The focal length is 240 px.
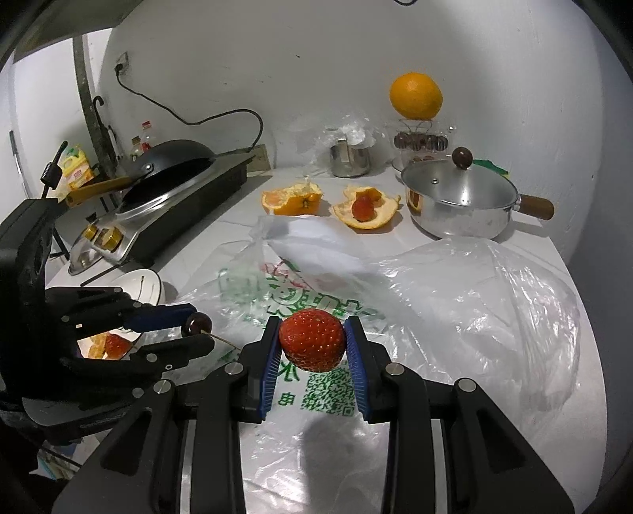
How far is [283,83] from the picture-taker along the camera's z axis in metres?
0.49

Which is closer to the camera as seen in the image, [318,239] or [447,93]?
[318,239]

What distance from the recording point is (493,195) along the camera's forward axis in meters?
0.24

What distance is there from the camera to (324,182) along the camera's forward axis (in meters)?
0.50

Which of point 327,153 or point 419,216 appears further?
point 327,153

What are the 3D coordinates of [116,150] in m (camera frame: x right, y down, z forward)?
(-0.921, -0.508, 0.775)

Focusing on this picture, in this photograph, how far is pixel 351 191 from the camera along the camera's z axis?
0.39m

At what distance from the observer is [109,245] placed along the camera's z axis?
0.958ft

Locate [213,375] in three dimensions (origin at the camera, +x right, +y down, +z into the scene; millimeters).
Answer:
(-35, 41, 74)

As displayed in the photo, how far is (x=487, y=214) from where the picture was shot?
0.22 m

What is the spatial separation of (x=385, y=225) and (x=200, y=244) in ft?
0.99

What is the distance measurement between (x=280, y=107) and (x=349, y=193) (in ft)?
1.15

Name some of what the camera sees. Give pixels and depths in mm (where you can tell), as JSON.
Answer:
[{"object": "pan", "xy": [170, 174], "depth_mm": 471}, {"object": "crumpled clear bag", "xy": [494, 292]}, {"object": "red strawberry", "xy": [312, 345], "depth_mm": 101}, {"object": "whole orange", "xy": [415, 94], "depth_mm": 305}, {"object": "steel cup", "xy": [350, 157], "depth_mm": 465}, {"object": "lid", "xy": [459, 197], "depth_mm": 252}]

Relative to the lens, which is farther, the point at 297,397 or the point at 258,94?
the point at 258,94

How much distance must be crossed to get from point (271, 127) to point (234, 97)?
0.486ft

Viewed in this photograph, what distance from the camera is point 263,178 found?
600 mm

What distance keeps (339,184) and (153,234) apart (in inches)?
14.49

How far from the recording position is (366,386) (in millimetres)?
73
